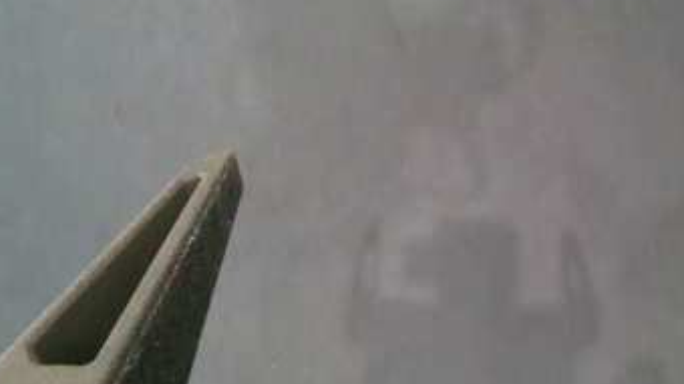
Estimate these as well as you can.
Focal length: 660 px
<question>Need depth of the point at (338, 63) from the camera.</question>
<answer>14.1 inches.</answer>
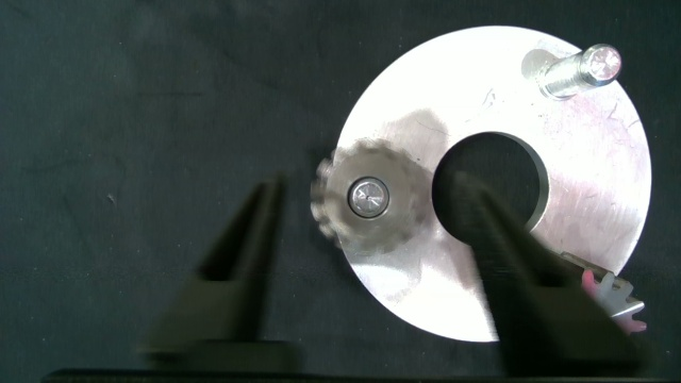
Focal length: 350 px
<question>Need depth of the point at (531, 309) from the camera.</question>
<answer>2.9 inches.</answer>
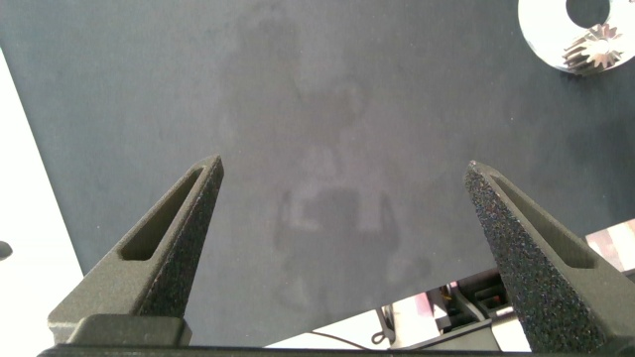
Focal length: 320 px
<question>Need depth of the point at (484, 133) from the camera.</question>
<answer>13.5 inches.</answer>
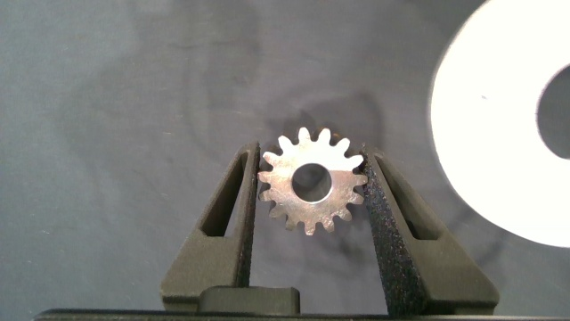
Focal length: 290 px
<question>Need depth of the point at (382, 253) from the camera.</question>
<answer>3.7 inches.</answer>
